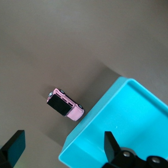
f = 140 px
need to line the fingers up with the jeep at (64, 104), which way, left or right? Left.
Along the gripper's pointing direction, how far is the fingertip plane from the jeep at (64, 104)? Roughly 25.9 cm.
